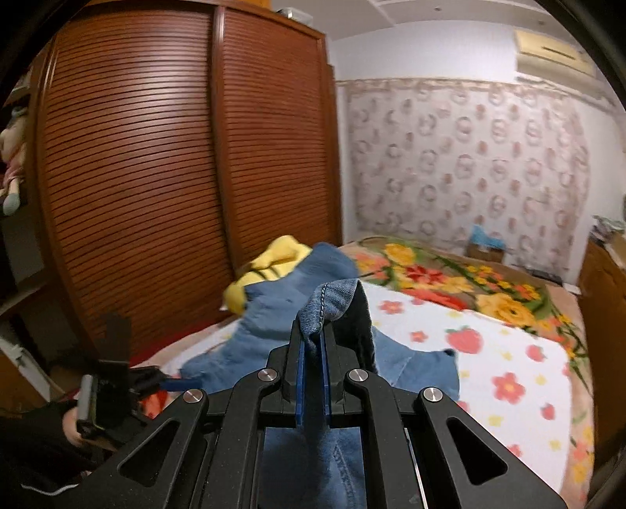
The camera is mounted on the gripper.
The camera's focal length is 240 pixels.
lens-to-spot at (516, 261) distance = 1445 millimetres
distance camera to the spot at (496, 240) = 1493 millimetres
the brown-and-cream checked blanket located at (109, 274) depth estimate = No brown-and-cream checked blanket in view
range to the brown slatted wardrobe located at (157, 156) = 649 millimetres
the floral blanket located at (449, 274) distance from viewpoint = 1124 millimetres
